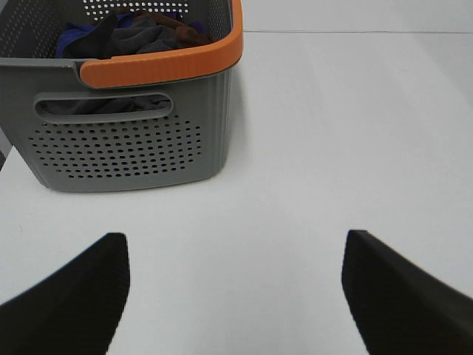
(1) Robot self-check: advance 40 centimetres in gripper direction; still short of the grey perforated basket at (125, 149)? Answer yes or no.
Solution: No.
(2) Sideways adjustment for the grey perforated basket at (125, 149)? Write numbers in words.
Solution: Left by eleven centimetres.
